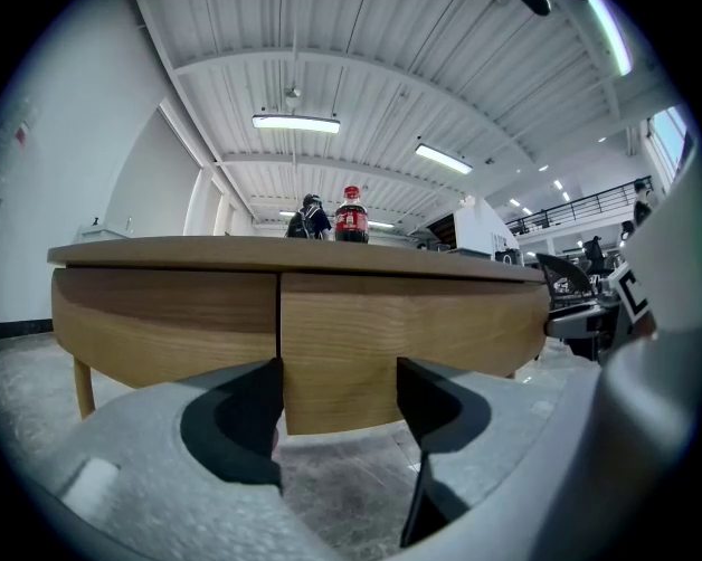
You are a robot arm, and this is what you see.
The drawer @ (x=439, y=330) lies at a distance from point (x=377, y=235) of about 19.1 feet.
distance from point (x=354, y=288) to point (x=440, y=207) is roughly 17.9 feet
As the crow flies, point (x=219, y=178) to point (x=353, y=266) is 13.8 feet.
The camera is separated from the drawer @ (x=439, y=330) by 0.4 feet.
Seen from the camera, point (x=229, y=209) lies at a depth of 11.9 feet.
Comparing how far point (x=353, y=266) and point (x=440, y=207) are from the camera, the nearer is point (x=353, y=266).
